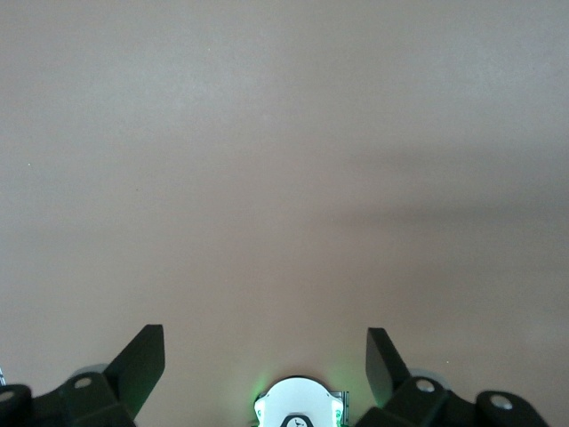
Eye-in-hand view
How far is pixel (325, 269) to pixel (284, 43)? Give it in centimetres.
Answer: 39.2 cm
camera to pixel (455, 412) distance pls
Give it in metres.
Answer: 0.100 m
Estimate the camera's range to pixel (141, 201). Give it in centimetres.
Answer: 61.8 cm
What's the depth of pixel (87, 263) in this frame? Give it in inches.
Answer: 25.8 in
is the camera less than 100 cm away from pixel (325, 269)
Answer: Yep
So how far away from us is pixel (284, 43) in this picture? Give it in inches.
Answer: 21.1 in
